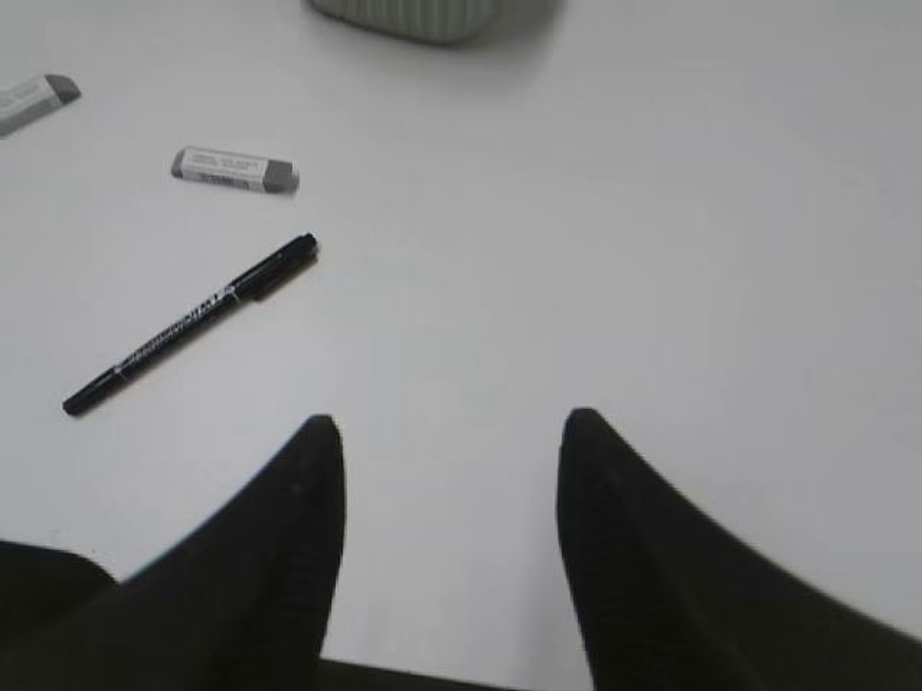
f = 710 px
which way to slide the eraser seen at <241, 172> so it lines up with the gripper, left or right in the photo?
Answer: right
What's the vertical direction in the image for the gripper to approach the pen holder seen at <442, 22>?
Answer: up
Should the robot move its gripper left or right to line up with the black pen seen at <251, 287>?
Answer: left
